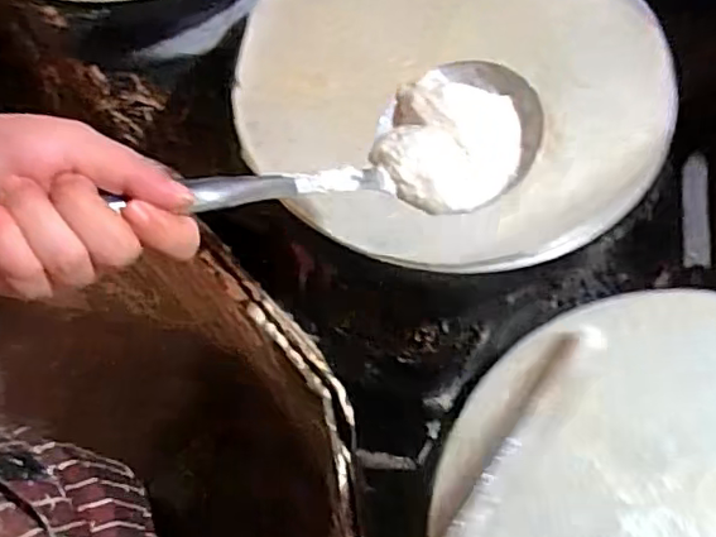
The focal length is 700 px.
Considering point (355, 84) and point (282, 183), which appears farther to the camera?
point (355, 84)

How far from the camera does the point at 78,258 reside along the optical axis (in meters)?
0.27

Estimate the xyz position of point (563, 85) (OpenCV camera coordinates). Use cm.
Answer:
(18.0, -16.2, 64.2)

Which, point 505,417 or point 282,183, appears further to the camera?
point 505,417

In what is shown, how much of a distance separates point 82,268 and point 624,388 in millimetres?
377

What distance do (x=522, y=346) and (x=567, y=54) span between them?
287 millimetres

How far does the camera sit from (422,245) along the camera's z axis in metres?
0.57

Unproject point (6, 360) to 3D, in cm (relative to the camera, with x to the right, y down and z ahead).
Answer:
(-75.1, 19.7, 144.6)

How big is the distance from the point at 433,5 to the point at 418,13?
1.6cm

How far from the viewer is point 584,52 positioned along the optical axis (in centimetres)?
65.4

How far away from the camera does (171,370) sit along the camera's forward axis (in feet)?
4.77

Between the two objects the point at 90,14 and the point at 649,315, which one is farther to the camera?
the point at 90,14

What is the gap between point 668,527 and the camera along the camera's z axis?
460mm

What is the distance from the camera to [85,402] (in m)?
1.43

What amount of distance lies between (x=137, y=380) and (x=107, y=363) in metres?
0.09

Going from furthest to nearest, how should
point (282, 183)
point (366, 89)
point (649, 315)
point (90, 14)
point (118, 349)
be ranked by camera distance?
point (118, 349)
point (90, 14)
point (366, 89)
point (649, 315)
point (282, 183)

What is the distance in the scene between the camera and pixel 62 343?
1477mm

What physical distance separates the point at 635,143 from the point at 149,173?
0.46m

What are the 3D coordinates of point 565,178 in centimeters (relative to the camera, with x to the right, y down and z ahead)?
(17.2, -7.5, 60.5)

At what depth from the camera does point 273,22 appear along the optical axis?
2.244 feet

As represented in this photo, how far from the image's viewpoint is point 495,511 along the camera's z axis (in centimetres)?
46.3

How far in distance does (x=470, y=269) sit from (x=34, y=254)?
0.37 metres

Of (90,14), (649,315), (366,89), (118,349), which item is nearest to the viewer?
(649,315)
